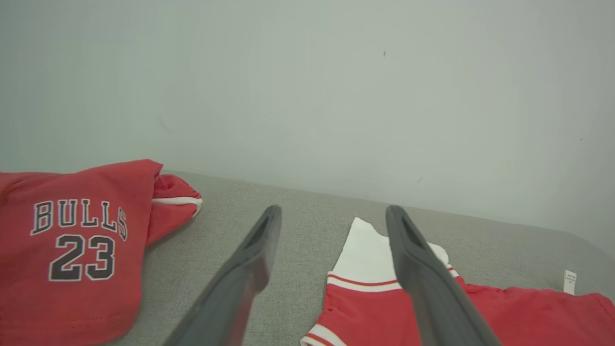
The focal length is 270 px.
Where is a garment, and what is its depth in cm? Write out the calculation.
Pixel: (74, 223)
Endpoints: (93, 168), (93, 344)
Apparent span = 344 - 168 = 176 px
Actual span ≈ 12.8 cm
Distance = focal length × actual span / apparent span = 270 × 12.8 / 176 = 19.6 cm
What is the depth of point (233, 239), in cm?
30.1
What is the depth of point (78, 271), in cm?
17.1
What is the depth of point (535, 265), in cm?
37.8
